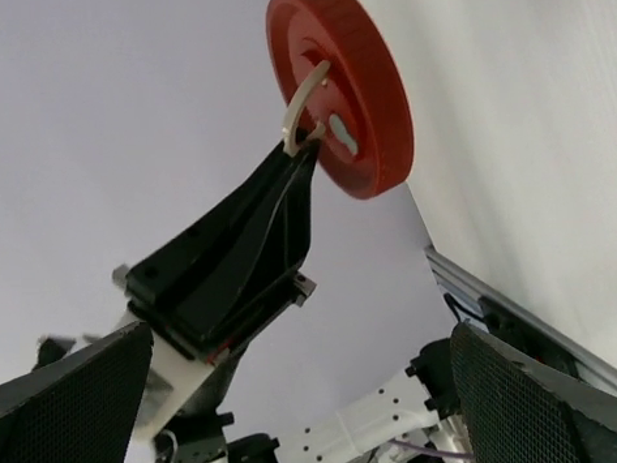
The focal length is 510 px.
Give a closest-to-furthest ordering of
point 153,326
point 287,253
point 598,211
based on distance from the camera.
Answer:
point 153,326, point 287,253, point 598,211

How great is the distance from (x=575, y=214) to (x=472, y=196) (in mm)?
187

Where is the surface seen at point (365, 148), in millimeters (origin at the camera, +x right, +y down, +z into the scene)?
(29, -41, 256)

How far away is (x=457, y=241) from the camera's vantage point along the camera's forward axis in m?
0.73

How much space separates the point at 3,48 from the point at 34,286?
35.6cm

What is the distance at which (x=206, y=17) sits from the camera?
0.77 meters

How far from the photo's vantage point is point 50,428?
0.288 ft

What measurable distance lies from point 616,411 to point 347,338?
2.842 ft

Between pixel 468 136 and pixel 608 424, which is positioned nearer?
pixel 608 424

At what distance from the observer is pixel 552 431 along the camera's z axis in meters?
0.09

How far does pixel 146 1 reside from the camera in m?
0.75

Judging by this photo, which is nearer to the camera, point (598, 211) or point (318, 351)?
point (598, 211)

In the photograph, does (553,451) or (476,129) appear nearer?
(553,451)

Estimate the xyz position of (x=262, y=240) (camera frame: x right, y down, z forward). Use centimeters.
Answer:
(-2.4, 0.5, 27.3)

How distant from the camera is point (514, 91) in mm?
400

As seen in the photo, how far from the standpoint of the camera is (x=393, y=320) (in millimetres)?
939

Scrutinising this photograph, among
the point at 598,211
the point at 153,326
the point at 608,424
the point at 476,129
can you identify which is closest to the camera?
the point at 608,424

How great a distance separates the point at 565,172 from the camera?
387 mm

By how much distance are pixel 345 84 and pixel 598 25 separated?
15.7 centimetres

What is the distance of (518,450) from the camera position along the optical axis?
99 millimetres

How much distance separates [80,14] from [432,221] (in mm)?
596

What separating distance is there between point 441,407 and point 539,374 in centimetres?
52.9

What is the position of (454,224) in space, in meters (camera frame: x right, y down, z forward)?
(0.200, -0.008, 0.701)
